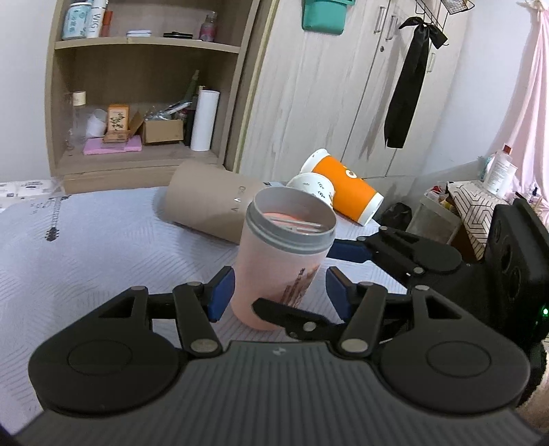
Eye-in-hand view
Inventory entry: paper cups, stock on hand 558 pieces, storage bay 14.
**Question:** What's the range from the camera to the wardrobe near (343,86) (inches)? Leave out the unit.
**Answer:** 26.6

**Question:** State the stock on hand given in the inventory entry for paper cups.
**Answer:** The stock on hand is 558 pieces.

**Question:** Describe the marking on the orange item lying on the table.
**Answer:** A white patch with dark markings

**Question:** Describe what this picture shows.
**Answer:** A black gripper holds a pink cup-shaped object above a pale table with other cups lying on it, in front of a wooden shelf and white cabinet doors.

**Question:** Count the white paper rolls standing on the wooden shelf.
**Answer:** One roll

